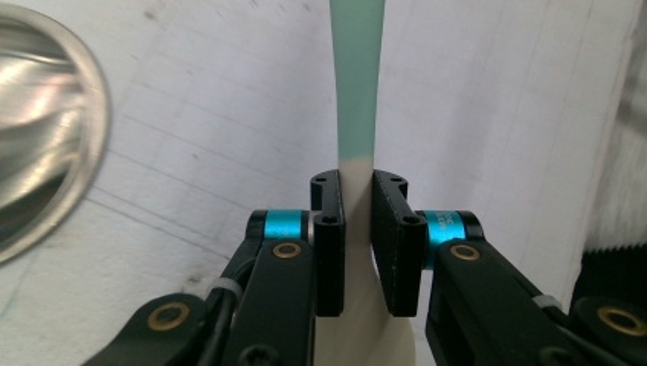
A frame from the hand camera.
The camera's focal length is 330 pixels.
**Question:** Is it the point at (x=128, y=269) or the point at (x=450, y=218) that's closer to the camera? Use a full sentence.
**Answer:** From the camera's viewpoint, the closer of the point at (x=128, y=269) and the point at (x=450, y=218) is the point at (x=450, y=218).

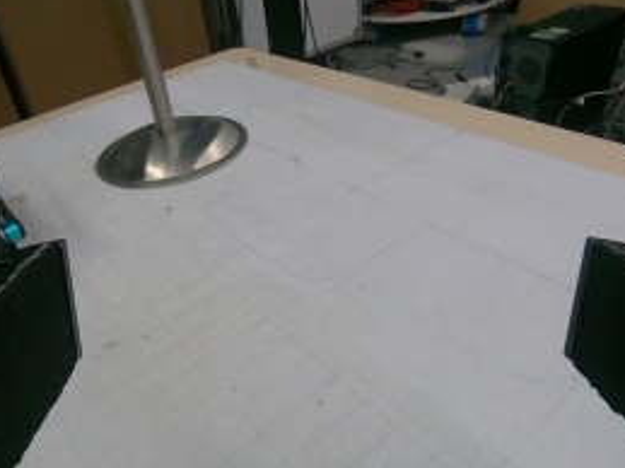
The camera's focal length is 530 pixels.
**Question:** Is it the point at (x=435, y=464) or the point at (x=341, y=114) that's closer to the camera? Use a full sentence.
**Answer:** From the camera's viewpoint, the closer of the point at (x=435, y=464) and the point at (x=341, y=114) is the point at (x=435, y=464).

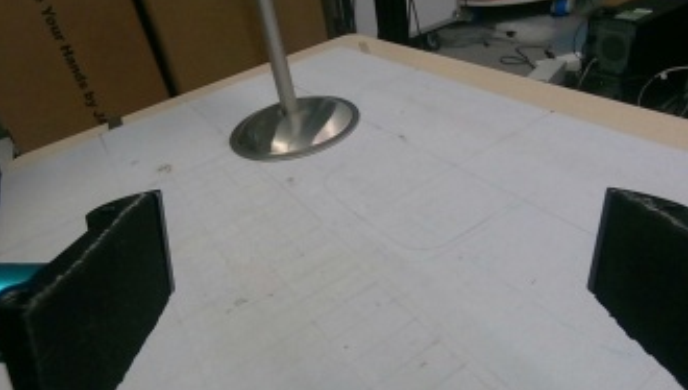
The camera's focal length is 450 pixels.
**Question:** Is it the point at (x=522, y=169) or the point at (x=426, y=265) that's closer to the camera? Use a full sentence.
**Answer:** From the camera's viewpoint, the closer of the point at (x=522, y=169) and the point at (x=426, y=265) is the point at (x=426, y=265).

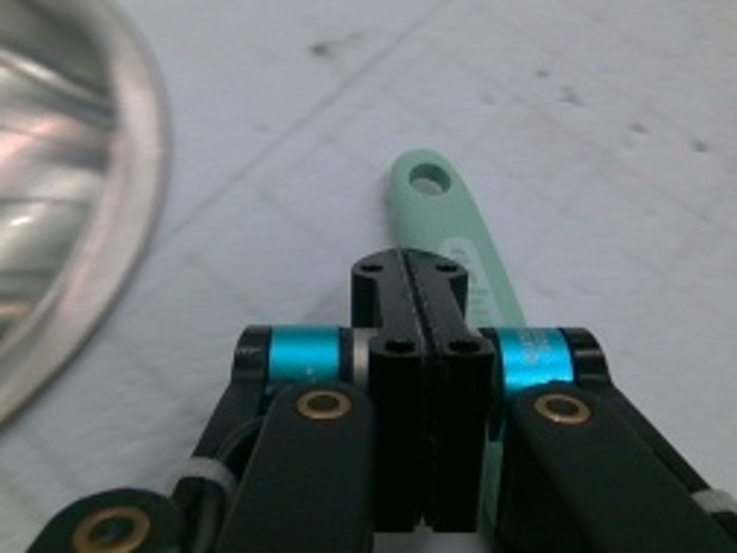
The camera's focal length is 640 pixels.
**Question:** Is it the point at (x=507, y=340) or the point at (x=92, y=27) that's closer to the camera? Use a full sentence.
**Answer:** From the camera's viewpoint, the closer of the point at (x=507, y=340) and the point at (x=92, y=27) is the point at (x=507, y=340).

